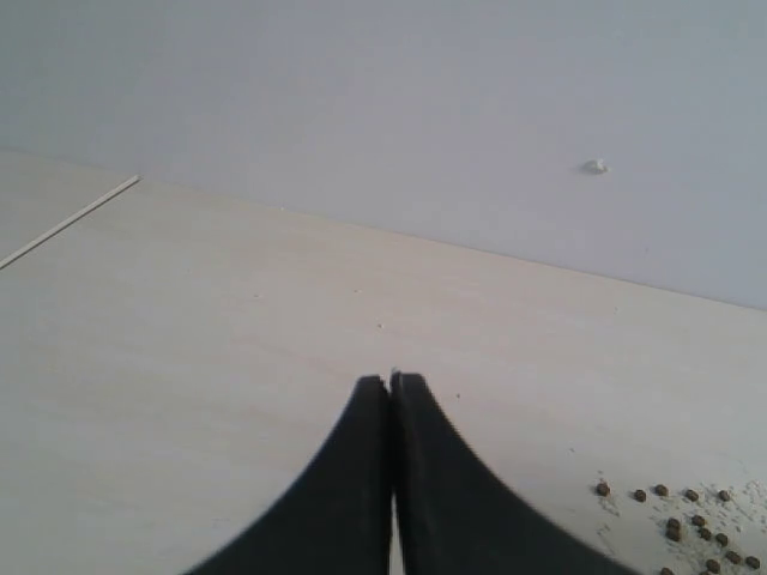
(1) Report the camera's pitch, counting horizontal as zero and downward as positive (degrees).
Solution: approx. 29°
